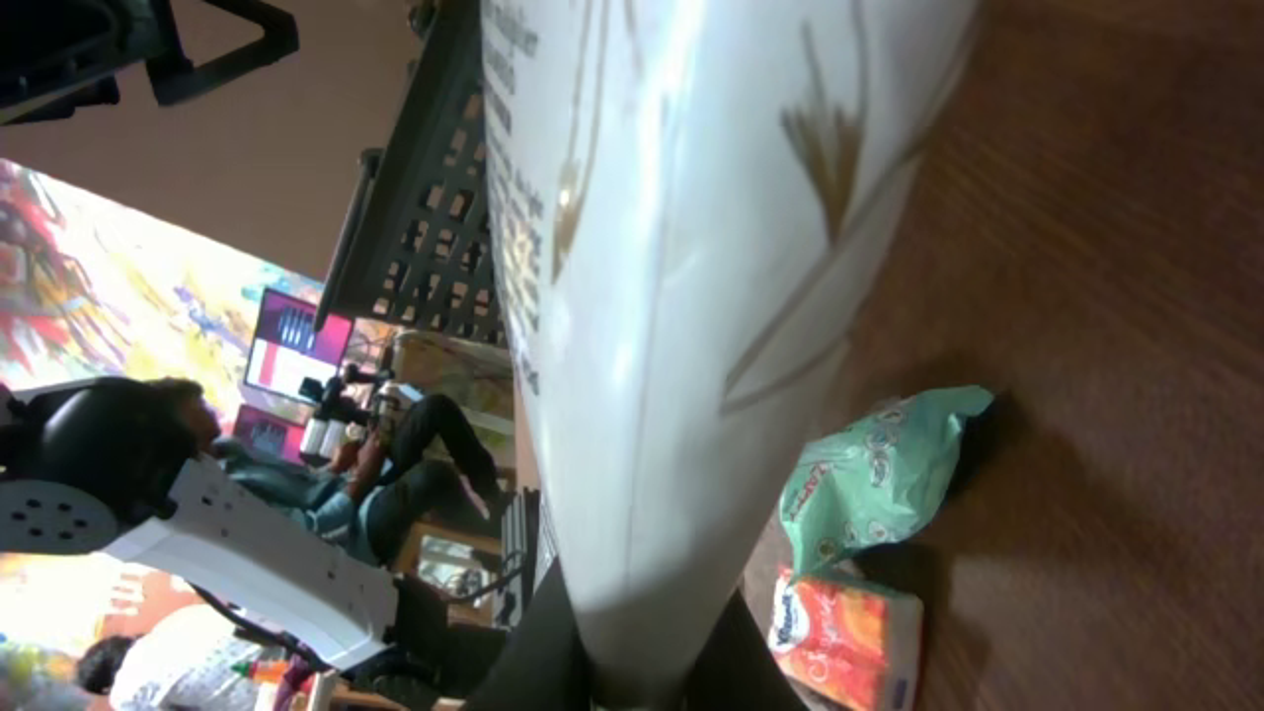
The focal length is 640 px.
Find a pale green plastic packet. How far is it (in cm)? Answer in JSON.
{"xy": [871, 476], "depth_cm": 28.3}
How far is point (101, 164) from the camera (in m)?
0.913
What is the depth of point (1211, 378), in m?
0.222
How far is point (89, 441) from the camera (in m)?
0.362
